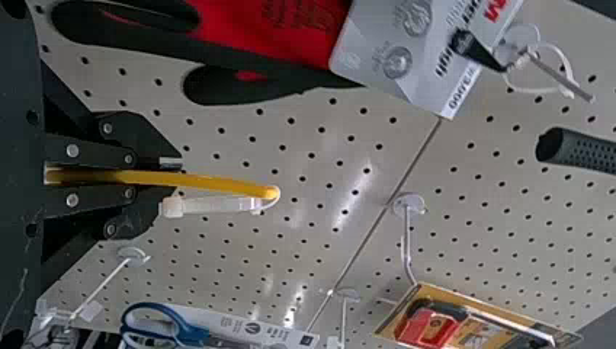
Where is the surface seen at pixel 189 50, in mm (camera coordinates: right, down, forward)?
(-51, -53, 135)

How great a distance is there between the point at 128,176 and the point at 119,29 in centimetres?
5.7

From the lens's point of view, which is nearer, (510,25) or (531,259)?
(510,25)

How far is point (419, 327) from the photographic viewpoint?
42.0 cm

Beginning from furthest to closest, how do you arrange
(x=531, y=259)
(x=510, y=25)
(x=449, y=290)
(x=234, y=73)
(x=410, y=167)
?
(x=449, y=290) > (x=531, y=259) > (x=410, y=167) > (x=510, y=25) > (x=234, y=73)

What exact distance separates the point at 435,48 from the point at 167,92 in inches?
8.47

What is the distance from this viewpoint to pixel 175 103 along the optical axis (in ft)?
0.904

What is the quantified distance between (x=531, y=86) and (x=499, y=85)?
0.028 m

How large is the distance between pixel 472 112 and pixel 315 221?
0.193 meters

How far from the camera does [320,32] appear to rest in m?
0.143

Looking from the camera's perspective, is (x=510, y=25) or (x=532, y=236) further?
(x=532, y=236)

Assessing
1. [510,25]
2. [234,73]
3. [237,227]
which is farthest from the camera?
[237,227]

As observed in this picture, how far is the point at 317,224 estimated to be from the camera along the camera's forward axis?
360 millimetres

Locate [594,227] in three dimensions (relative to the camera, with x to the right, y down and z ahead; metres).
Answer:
(0.334, 0.063, 0.364)

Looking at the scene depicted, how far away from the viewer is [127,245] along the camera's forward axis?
381mm

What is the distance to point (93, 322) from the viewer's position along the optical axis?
18.97 inches

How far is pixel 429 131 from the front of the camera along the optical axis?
0.292 m

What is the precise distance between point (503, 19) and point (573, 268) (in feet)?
1.293

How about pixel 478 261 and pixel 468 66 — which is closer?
pixel 468 66

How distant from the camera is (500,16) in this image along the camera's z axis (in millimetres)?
167

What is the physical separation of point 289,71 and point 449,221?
283 mm

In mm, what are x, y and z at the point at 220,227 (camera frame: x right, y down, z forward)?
(-102, 63, 363)

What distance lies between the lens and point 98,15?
0.116 m
